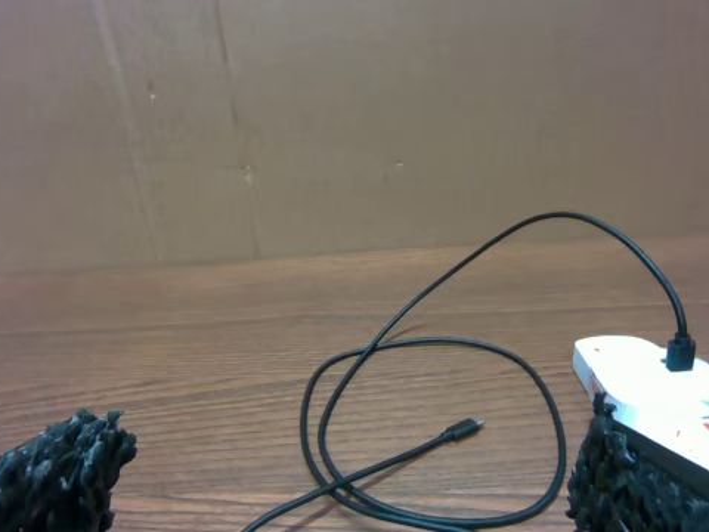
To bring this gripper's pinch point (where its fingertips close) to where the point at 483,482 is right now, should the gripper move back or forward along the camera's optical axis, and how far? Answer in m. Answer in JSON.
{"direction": "forward", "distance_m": 0.207}

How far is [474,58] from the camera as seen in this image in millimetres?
539

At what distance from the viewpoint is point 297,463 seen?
1.085ft

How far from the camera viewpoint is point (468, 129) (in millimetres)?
572

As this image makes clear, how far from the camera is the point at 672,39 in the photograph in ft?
1.69

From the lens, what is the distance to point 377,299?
526 mm

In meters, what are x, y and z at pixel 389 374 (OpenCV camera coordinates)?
(0.030, 0.092, 0.408)

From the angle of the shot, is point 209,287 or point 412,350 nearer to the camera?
point 412,350

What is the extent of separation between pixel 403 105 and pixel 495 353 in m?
0.31

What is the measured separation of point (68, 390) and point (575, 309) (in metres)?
0.48

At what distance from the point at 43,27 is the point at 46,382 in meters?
0.41

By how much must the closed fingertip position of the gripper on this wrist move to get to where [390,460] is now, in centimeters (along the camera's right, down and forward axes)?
(2.5, 9.6, 22.6)

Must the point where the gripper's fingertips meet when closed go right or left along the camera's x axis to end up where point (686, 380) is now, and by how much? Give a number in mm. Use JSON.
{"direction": "right", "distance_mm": 199}

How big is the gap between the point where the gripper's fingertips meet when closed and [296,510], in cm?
23.7

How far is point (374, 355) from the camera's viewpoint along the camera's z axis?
434 mm

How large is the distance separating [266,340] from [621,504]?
1.358 ft

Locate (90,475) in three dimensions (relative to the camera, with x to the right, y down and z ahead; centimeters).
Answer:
(-4.7, 3.7, 8.5)

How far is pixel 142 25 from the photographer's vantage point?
0.55 m

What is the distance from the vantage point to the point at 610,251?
57.1cm

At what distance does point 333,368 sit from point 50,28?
0.52 m

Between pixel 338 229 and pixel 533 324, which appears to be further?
pixel 338 229

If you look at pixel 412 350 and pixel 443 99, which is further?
pixel 443 99

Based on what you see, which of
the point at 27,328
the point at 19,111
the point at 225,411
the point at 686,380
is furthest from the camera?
the point at 19,111

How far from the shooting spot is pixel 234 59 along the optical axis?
55.7 cm

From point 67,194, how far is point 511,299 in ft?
1.92

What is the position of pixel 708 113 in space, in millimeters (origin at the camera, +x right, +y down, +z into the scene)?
(405, -175, 545)

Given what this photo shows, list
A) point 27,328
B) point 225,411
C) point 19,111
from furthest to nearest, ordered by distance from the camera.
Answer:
point 19,111 → point 27,328 → point 225,411
